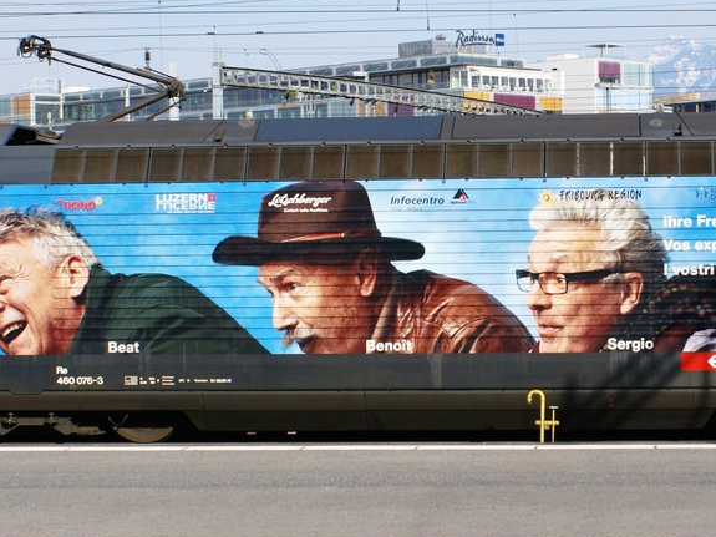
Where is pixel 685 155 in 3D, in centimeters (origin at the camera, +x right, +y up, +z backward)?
(381, 132, -1608)

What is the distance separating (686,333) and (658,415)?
1.03 meters

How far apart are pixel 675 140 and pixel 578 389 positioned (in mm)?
3136

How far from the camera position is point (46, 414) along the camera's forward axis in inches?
681

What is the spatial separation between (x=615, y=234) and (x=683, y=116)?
77.0 inches

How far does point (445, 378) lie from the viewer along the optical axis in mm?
16283

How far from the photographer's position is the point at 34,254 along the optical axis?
17.2 meters

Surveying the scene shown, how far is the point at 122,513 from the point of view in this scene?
473 inches

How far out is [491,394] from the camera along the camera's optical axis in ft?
53.3

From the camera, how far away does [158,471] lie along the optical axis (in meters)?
14.0

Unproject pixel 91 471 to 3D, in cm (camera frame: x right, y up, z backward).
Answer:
(-265, -203, -1415)

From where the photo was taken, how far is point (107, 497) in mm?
12727

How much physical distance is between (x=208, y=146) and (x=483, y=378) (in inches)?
169

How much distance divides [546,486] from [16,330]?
747 cm

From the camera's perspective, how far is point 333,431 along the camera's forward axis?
17.8 m

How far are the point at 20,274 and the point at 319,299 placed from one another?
3.65 meters

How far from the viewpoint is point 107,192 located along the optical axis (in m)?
17.0

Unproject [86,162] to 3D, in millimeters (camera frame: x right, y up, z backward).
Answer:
(-3239, 1263, -17101)
